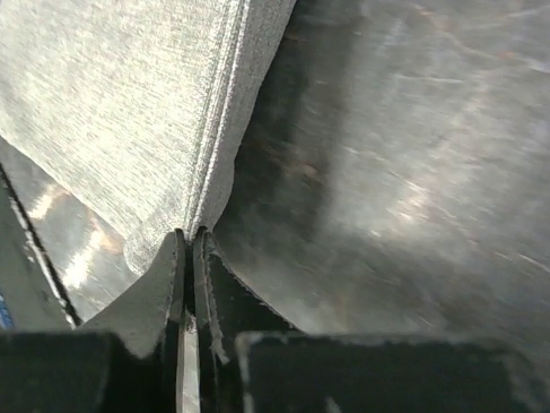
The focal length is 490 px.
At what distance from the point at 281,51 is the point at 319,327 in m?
0.092

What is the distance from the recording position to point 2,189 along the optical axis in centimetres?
30.2

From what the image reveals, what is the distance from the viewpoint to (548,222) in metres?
0.123

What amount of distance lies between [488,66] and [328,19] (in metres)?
0.051

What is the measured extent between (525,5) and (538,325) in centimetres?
7.5

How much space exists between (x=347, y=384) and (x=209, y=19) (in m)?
0.176

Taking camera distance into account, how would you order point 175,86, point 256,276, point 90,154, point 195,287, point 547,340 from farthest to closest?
point 90,154
point 175,86
point 256,276
point 547,340
point 195,287

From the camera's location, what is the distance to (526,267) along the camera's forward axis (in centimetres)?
12.5

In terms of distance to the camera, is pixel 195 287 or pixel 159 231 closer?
pixel 195 287

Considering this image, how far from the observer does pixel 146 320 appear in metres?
0.080

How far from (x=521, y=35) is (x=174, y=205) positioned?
0.424 ft

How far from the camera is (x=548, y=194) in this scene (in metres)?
0.123

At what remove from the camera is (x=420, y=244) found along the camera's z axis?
5.50 inches

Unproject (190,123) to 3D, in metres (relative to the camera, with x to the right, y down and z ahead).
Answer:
(-0.034, -0.033, 0.191)

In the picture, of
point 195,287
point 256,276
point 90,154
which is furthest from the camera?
point 90,154

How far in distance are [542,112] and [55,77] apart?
23.0 centimetres

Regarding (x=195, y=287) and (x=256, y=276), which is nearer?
(x=195, y=287)

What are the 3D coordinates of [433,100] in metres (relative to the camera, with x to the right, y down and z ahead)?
(0.041, -0.029, 0.138)

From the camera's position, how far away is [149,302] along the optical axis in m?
0.089

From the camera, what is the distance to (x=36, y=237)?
277 mm

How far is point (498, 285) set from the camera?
0.422 feet

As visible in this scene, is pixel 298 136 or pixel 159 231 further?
pixel 159 231

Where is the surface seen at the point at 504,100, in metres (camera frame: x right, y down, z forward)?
(0.055, -0.026, 0.128)
